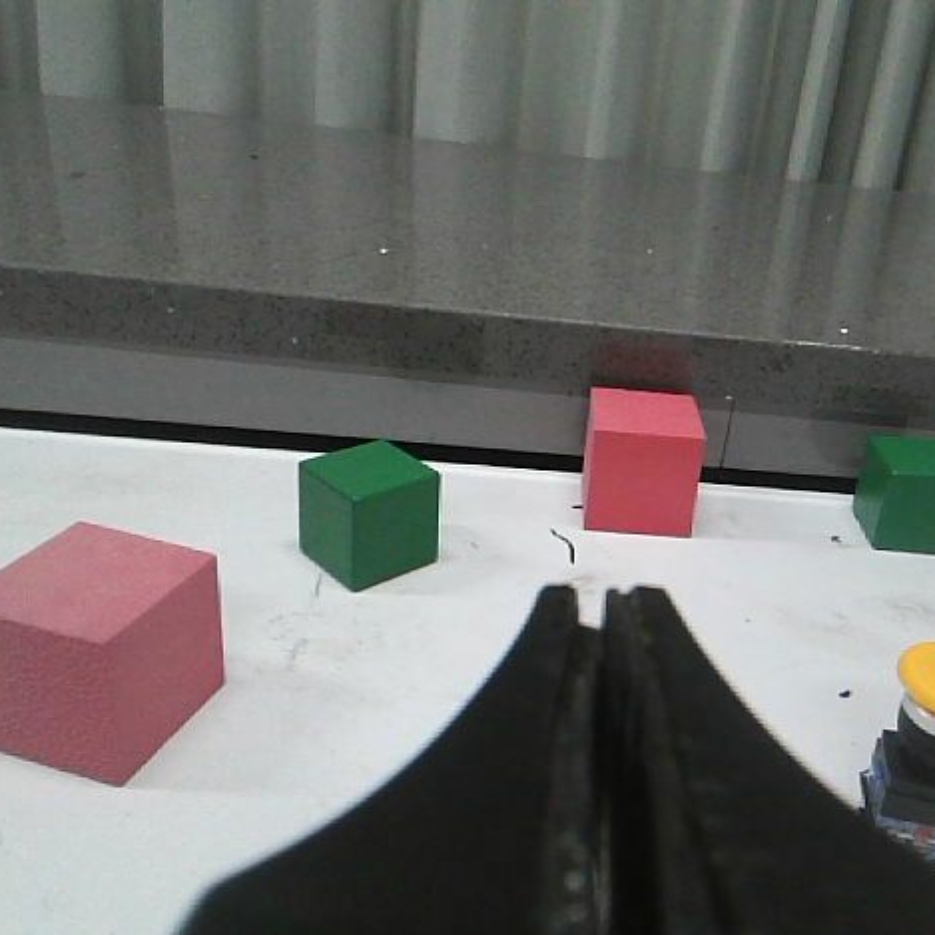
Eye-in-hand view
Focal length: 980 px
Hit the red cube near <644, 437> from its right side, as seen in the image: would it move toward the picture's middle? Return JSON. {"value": "yes"}
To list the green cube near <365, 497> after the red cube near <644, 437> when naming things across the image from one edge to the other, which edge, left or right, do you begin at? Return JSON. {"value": "right"}
